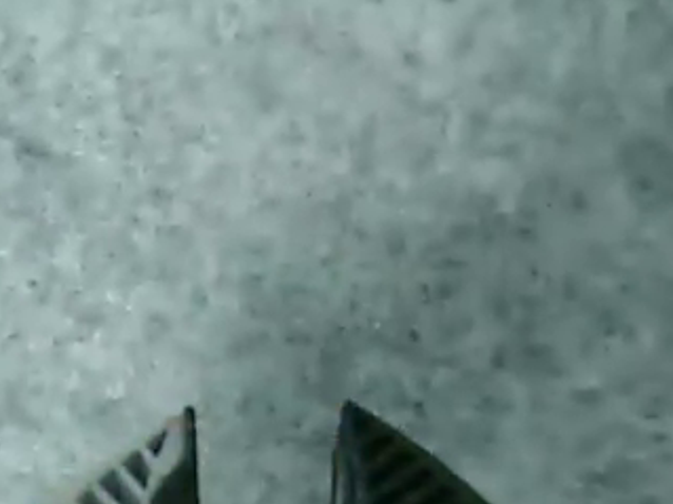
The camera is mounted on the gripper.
camera to the surface at [201, 154] distance pls
(1) 3.2 inches (2) 5.9 inches
2
I want to know how far the surface at [285, 380] is from the camera.
(1) 5.9 inches (2) 3.6 inches
1
If I'm looking through this camera, how far away is the surface at [252, 393]?
(1) 5.9 inches (2) 3.3 inches (3) 18.6 inches (4) 10.5 inches
1
the depth at the surface at [612, 22]?
(1) 42.0 inches (2) 11.0 inches (3) 5.7 inches (4) 21.5 inches
3
Compute the depth of the surface at [602, 184] in camera coordinates.
(1) 2.8 inches (2) 1.3 inches (3) 5.7 inches (4) 0.6 inches
3
Camera-to-surface at [165, 76] range?
(1) 3.9 inches (2) 5.9 inches
2
